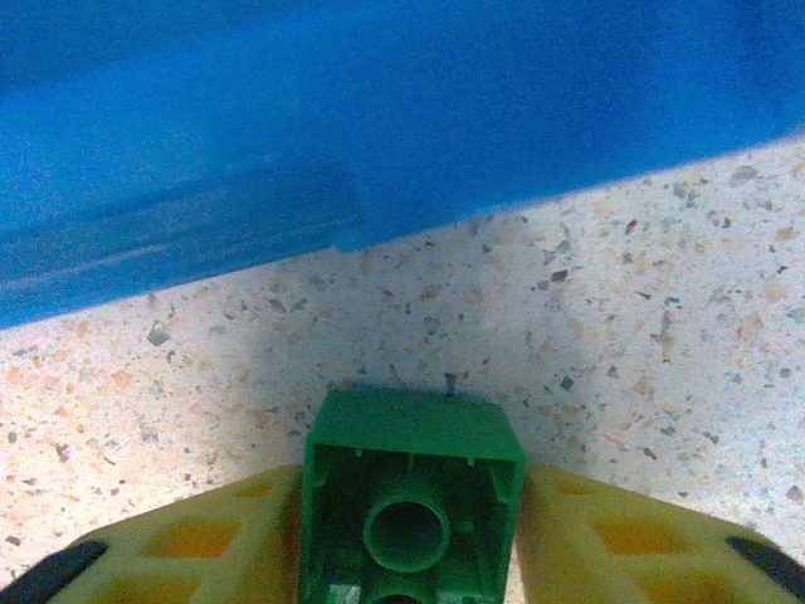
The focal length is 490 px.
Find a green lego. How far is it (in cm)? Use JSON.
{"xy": [415, 475], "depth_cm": 8.0}
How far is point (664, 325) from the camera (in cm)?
9.0
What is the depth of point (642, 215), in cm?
8.7
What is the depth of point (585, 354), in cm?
9.2
